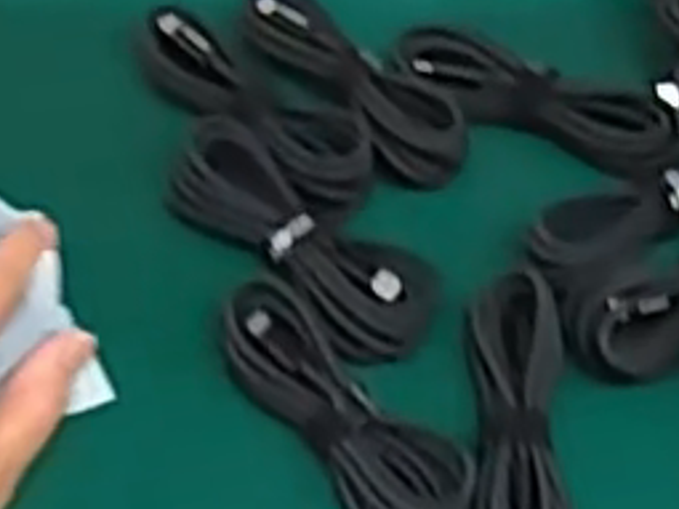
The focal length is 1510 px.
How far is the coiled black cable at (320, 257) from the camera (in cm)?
53.1
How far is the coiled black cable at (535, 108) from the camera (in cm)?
57.1
